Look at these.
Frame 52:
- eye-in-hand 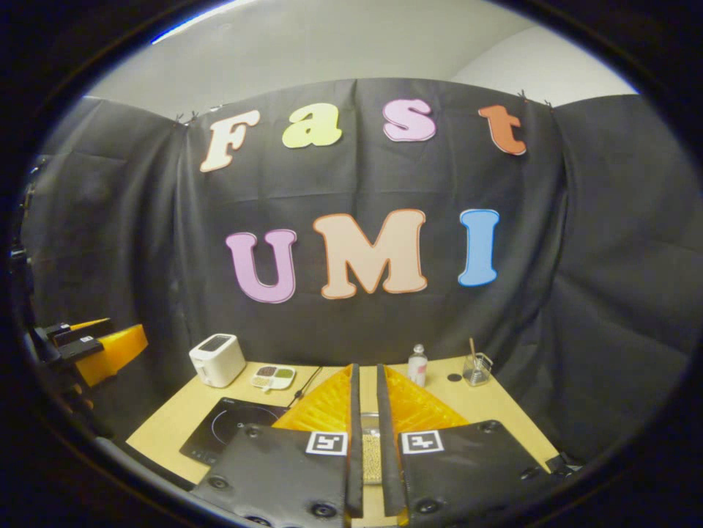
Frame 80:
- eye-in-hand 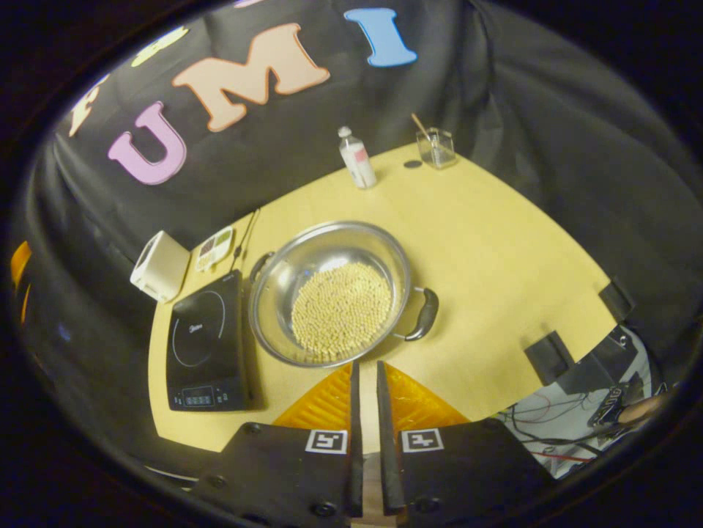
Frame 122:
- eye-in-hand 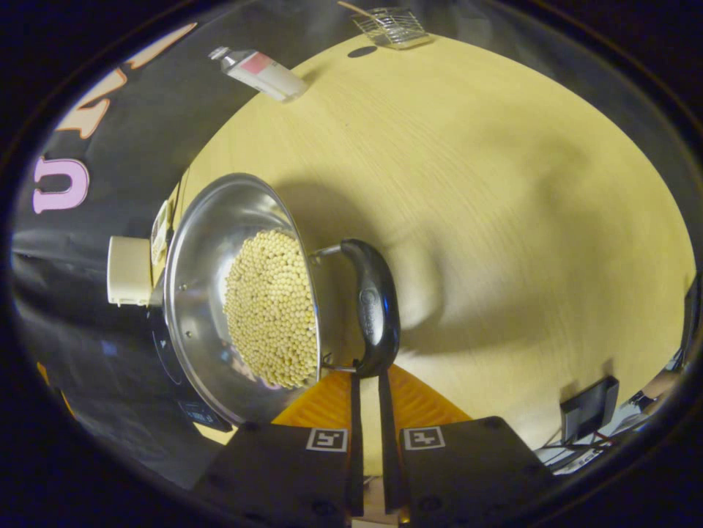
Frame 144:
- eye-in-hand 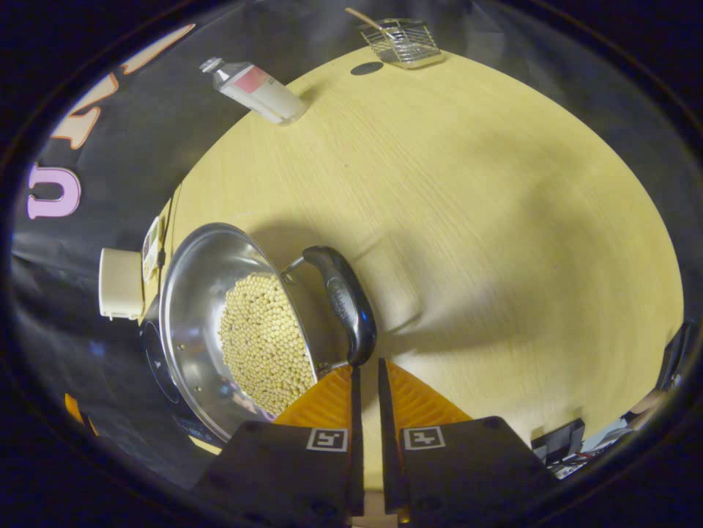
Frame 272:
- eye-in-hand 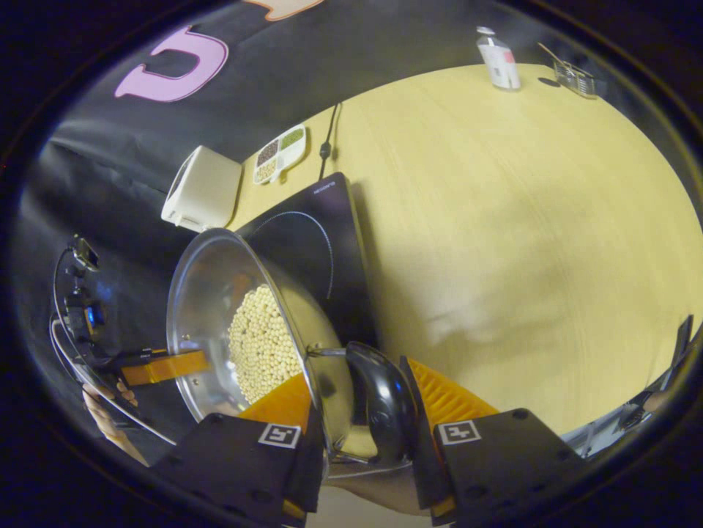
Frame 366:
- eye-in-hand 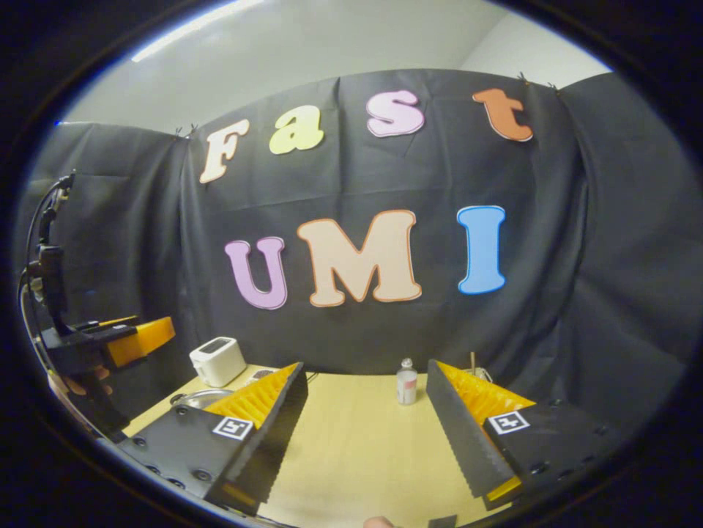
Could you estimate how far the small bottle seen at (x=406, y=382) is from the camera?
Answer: ~57 centimeters
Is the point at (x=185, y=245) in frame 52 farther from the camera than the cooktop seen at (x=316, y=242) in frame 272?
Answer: yep
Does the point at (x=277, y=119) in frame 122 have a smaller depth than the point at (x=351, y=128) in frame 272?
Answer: yep
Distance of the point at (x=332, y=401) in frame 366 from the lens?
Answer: ~64 centimeters
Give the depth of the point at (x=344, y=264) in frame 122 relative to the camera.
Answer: ~20 centimeters
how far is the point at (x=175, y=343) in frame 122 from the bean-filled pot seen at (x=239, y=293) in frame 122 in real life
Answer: ~13 centimeters
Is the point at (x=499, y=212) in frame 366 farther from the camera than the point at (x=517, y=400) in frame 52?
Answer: nope
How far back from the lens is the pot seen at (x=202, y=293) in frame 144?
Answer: ~26 centimeters
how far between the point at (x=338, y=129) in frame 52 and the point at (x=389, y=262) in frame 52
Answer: ~58 centimeters
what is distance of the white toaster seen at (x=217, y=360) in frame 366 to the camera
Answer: ~72 centimeters
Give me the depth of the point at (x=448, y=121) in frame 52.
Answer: ~68 centimeters
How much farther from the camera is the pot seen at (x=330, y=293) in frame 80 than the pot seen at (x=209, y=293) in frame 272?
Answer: 16 centimeters
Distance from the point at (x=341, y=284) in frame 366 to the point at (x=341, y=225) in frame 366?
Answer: ~21 centimeters
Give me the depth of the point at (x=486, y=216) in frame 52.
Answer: ~73 centimeters
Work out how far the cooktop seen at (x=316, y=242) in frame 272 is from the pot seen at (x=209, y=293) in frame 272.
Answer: ~16 centimeters
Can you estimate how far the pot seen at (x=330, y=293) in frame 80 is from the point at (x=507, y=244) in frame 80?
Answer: ~33 centimeters
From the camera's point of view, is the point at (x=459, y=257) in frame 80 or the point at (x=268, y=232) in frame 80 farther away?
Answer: the point at (x=268, y=232) in frame 80
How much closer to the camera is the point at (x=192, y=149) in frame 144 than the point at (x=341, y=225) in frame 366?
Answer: 34 centimeters
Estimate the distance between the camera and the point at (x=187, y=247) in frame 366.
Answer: ~93 centimeters
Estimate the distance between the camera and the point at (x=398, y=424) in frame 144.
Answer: ~7 centimeters
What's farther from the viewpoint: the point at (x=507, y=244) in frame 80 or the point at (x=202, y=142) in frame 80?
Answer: the point at (x=202, y=142) in frame 80
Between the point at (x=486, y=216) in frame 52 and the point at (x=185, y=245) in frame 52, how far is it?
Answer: ~125 centimeters
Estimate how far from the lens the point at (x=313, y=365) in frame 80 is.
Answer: ~28 centimeters
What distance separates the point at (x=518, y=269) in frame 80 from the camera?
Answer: ~30 centimeters
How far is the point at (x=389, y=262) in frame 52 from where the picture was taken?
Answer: ~77 centimeters
